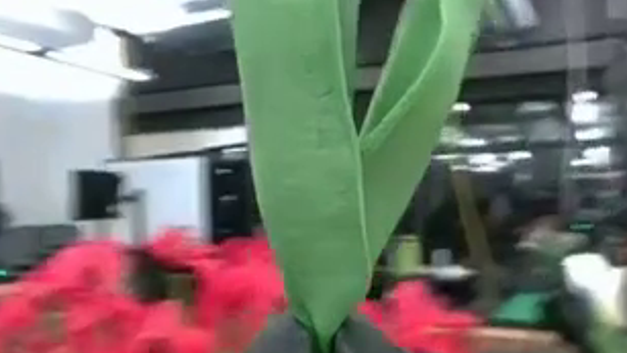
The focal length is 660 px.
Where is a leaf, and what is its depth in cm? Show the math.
Position in the image: (303, 141)
Opposite edges: (244, 104), (345, 88)
Span in the image = sqrt((345 - 244)^2 + (104 - 88)^2) = 102 px
Real span ≈ 1.5 cm
Depth = focal length * real span / span in the image = 660 * 1.5 / 102 = 9.7 cm
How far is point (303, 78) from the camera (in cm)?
10.1
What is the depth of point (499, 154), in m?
4.817
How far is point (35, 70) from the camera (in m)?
5.090
